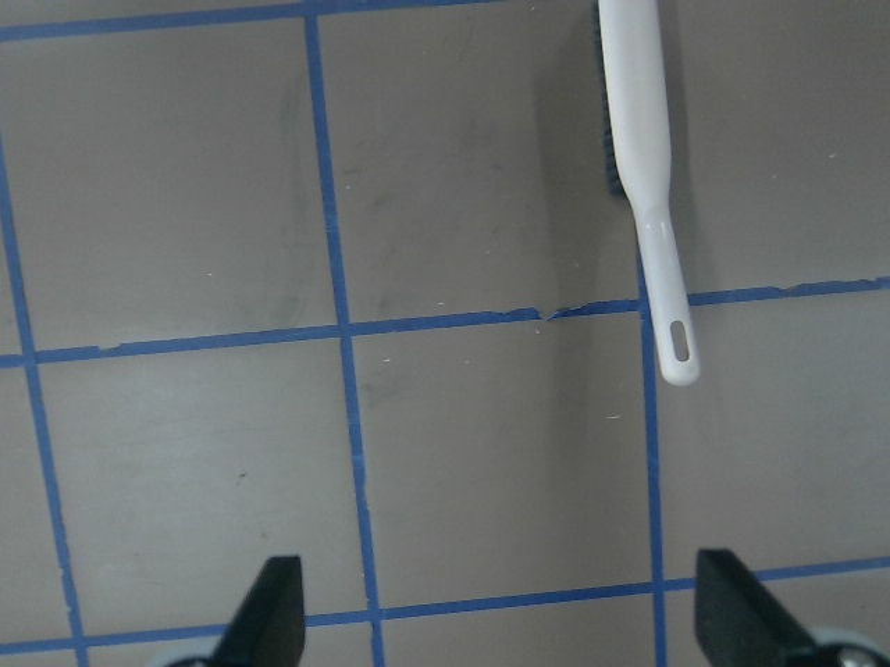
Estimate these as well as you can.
For a straight-on approach to the brush handle at pixel (629, 21), shift the end effector 10.9 centimeters right and 24.3 centimeters up.
Moving straight along its axis, the tool tip reaches the level of the brush handle at pixel (629, 21) after 29.5 centimeters.
